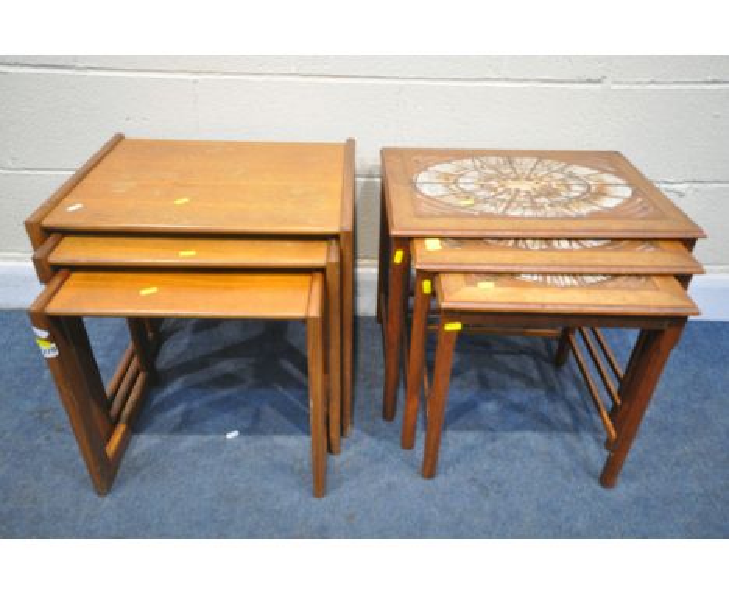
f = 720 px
- Tell me if the smallest teak table at [165, 301] would slide into a 0.8 meters opening without touching the sides.
a) Yes
b) No
- a) Yes
- Let me check the distance from the teak nest of tables at [195, 265] to the table leg at [316, 387].
a) 0.187 meters
b) 0.268 meters
- b) 0.268 meters
- how wide would u say the teak nest of tables at [195, 265] is
a) 0.284 meters
b) 0.541 meters
- b) 0.541 meters
- Range to the table leg at [316, 387]?
a) 1.139 meters
b) 0.410 meters
c) 0.683 meters
d) 1.898 meters
- a) 1.139 meters
